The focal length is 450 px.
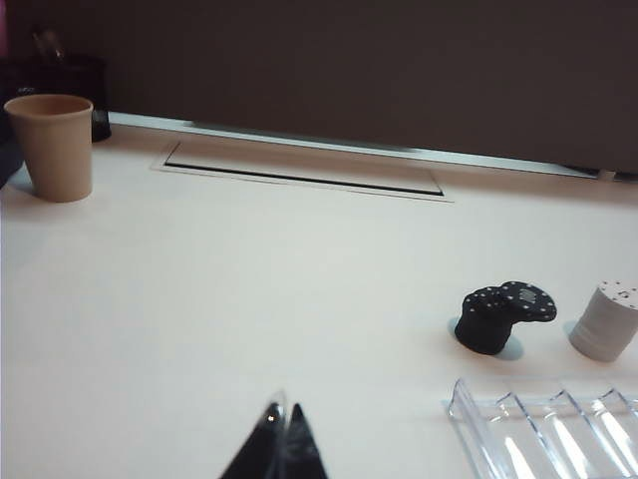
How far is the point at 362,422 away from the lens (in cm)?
28.3

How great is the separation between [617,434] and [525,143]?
0.519 metres

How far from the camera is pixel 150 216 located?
469 millimetres

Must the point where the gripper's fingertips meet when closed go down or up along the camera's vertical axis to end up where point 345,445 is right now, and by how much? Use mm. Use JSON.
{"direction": "down", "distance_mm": 83}

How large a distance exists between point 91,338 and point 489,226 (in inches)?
17.50

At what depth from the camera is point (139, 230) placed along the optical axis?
0.443 meters

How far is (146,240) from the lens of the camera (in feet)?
1.400

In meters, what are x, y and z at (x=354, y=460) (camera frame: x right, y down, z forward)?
(0.015, 0.126, 0.260)

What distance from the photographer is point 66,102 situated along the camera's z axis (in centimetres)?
47.0

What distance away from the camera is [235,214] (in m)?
0.496

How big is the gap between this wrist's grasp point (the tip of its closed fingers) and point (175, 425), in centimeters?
19.9

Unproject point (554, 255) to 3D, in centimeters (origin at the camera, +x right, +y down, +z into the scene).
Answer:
(25.5, 1.7, 51.0)

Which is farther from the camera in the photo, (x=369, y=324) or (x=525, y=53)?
(x=525, y=53)

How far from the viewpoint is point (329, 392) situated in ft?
0.984

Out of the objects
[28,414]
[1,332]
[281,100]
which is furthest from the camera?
[281,100]

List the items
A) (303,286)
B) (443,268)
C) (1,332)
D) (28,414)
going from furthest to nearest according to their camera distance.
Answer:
(443,268)
(303,286)
(1,332)
(28,414)

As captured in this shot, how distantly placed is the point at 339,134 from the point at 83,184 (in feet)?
1.222

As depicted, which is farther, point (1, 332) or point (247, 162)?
point (247, 162)

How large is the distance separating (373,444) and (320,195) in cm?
35.0

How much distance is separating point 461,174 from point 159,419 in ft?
1.885

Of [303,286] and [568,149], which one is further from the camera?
[568,149]

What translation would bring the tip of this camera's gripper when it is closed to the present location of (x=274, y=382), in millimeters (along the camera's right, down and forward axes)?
(-26, 57, 206)

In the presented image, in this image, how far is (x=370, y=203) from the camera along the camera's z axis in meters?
0.569

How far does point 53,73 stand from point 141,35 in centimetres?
12.7

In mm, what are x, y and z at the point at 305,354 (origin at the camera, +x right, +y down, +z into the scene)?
(-16, 82, 327)

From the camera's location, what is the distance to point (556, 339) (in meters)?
0.381

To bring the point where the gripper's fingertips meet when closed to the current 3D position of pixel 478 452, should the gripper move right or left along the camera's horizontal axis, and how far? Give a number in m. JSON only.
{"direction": "right", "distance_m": 0.100}
